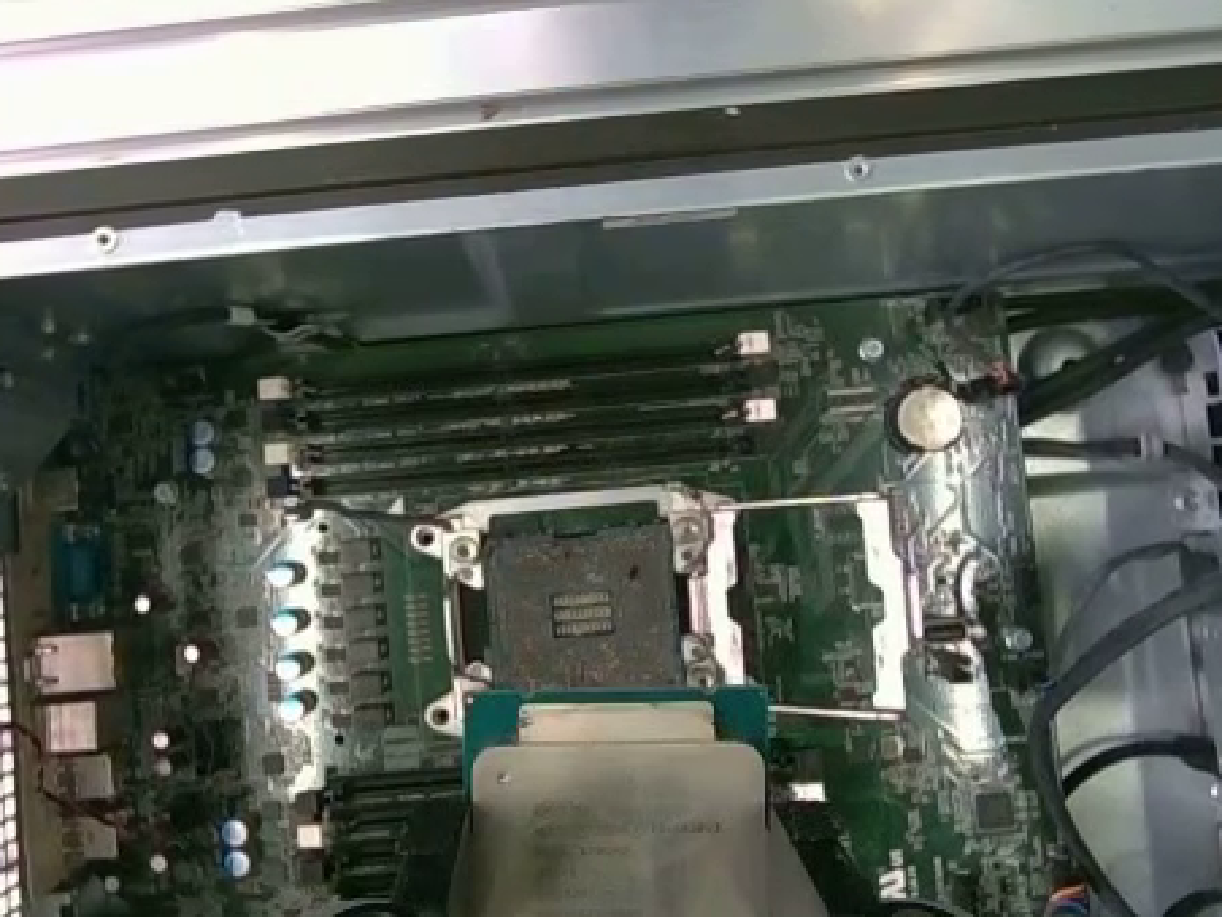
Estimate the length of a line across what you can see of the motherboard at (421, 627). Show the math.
Real span ≈ 29.8 cm
Endpoints: (51, 633), (1032, 619)
Span in pixels = √((1032 − 51)² + (633 − 619)²) = 981 px
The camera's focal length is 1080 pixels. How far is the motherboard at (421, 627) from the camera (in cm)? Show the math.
Depth = focal length × real span ÷ span in pixels = 1080 × 29.8 ÷ 981 = 32.8 cm
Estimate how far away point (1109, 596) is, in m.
0.346
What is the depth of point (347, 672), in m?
0.335
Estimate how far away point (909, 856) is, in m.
0.328
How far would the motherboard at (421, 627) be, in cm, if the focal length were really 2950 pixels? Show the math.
Depth = focal length × real span ÷ span in pixels = 2950 × 29.8 ÷ 981 = 89.6 cm
